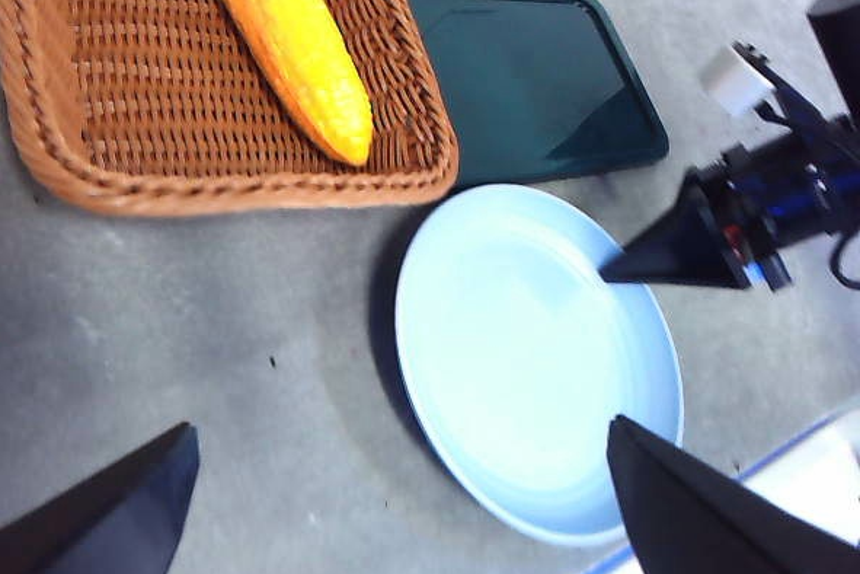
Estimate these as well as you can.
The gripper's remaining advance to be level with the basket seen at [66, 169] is 13.2 centimetres.
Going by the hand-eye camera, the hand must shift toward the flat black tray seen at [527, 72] up.
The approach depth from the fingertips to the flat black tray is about 41.1 centimetres.
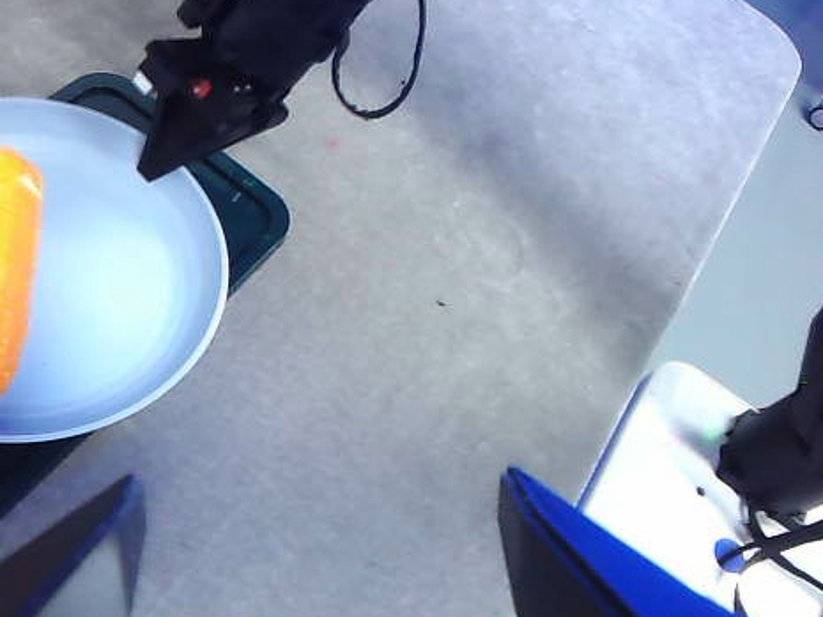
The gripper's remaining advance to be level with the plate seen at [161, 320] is 30.3 centimetres.
